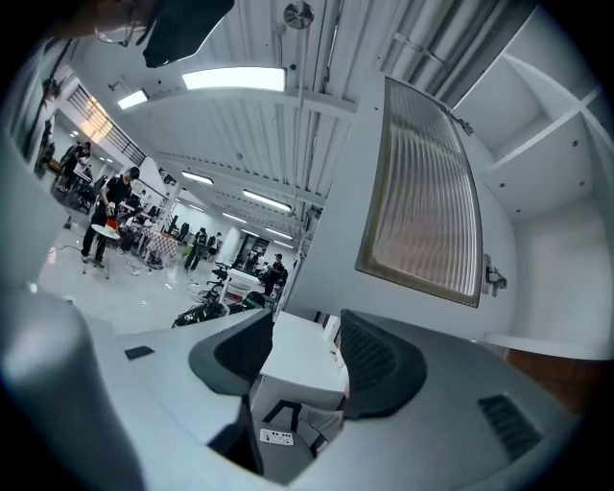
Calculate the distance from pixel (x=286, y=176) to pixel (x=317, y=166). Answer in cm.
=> 77.9 centimeters
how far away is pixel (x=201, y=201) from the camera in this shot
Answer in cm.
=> 358.5 centimeters
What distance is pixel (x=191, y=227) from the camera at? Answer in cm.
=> 389.0 centimeters
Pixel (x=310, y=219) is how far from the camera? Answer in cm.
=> 359.1 centimeters
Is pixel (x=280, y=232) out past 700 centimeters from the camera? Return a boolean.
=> False
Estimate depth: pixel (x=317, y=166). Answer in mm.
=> 2168 millimeters
